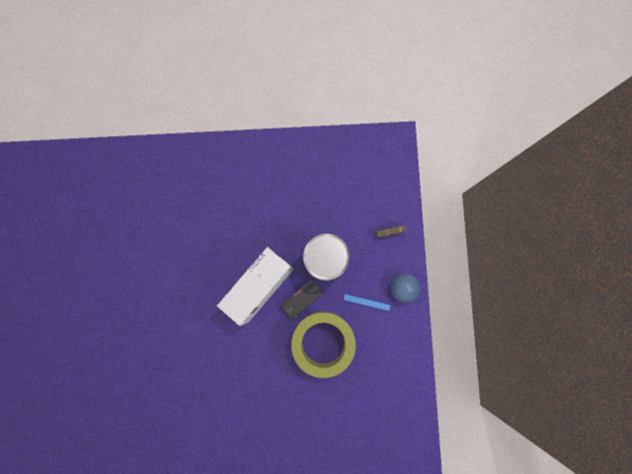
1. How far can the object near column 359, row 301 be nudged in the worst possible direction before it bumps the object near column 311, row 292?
1.5 inches
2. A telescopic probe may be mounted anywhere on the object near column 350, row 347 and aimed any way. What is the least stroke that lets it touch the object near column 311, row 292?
0.5 inches
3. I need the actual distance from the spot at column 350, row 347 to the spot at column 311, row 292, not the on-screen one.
4.6 inches
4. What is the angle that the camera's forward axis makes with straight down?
7 deg
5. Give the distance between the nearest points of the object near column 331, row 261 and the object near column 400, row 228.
2.5 inches
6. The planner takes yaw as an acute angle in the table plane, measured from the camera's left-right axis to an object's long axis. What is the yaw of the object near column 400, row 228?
12 deg
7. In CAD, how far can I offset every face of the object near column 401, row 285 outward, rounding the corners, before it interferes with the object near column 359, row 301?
0.7 inches
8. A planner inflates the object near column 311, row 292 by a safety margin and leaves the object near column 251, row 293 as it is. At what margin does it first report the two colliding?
1.0 inches
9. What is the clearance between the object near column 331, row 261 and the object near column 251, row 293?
0.9 inches
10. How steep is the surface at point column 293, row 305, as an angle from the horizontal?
0 deg
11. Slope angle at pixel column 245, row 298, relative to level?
0 deg
